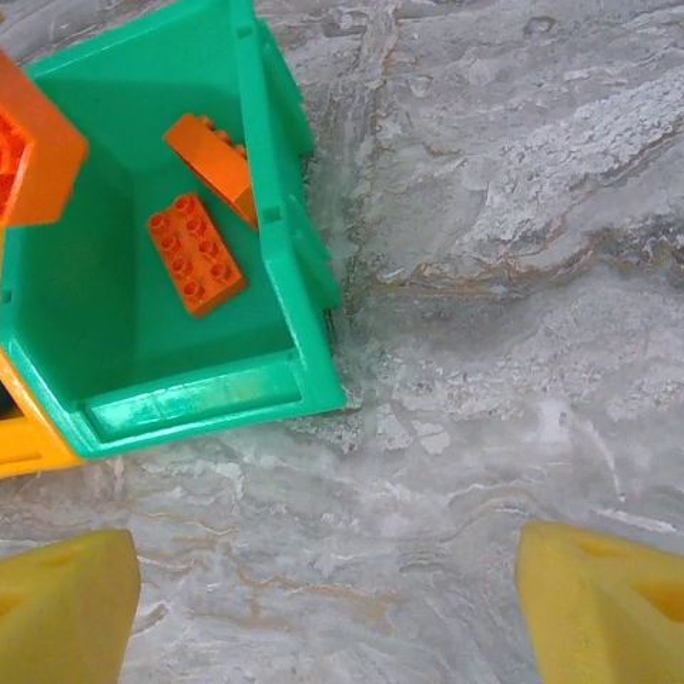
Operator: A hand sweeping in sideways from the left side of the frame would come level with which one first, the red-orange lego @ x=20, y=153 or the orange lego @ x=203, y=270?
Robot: the red-orange lego
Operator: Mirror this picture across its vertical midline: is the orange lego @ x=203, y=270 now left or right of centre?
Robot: right
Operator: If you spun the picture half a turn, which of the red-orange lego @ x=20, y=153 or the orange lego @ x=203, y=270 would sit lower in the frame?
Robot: the red-orange lego
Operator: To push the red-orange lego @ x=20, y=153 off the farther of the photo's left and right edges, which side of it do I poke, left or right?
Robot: left
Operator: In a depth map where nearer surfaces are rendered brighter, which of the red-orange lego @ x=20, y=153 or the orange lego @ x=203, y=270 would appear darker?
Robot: the orange lego
